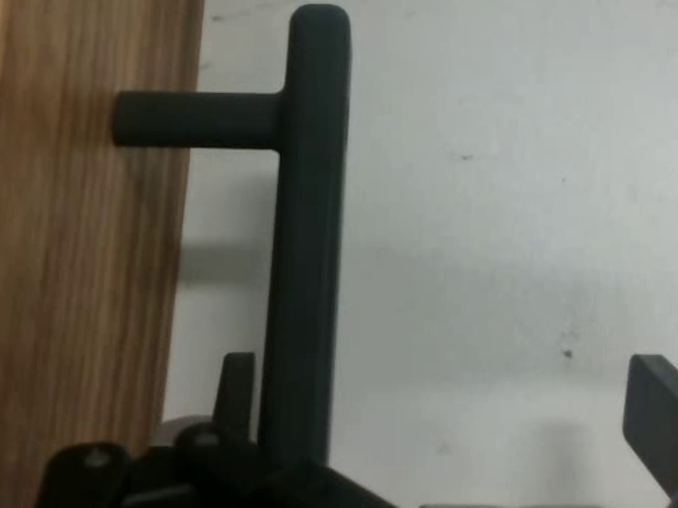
Which object lies further away from the lens, the surface at x=134, y=496 or the surface at x=88, y=286?
surface at x=88, y=286
Need the farther of the surface at x=174, y=485 and the surface at x=576, y=153 from the camera.
surface at x=576, y=153
Find the distance between the surface at x=58, y=408 and the camera. Report lengths in cm. Digits only.
17.1
Range to the surface at x=398, y=74? Report lengths in cm. Digits only.
26.2
